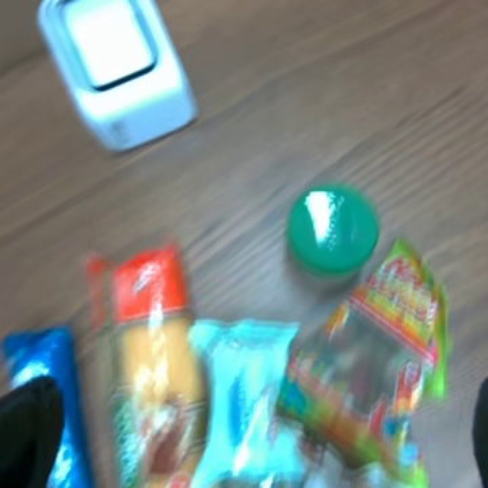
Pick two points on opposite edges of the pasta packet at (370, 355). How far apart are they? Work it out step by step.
True size ~ 11.1 cm
Endpoints: (301, 341), (445, 371)
Size in the image = sqrt((445 - 301)**2 + (371 - 341)**2) = 147 px
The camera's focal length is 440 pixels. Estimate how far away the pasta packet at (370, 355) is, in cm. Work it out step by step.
Depth = focal length * true size / size in the image = 440 * 11.1 / 147 = 33.2 cm
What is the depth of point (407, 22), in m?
0.43
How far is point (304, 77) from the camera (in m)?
0.43
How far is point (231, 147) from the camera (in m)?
0.42
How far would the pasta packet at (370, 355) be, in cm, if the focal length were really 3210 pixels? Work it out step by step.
Depth = focal length * true size / size in the image = 3210 * 11.1 / 147 = 242.4 cm
